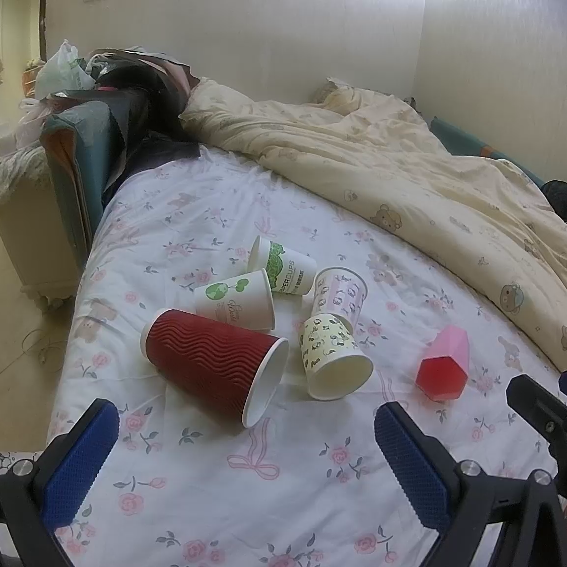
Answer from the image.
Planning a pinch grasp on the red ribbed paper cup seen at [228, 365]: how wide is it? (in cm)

7.1 cm

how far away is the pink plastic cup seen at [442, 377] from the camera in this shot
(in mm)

292 mm

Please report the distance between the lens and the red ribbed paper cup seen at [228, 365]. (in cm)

24.0 cm

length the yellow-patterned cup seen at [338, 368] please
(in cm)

8.8 cm

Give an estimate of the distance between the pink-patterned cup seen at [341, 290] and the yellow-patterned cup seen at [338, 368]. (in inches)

4.1 in

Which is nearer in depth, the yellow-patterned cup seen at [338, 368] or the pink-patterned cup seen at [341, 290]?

the yellow-patterned cup

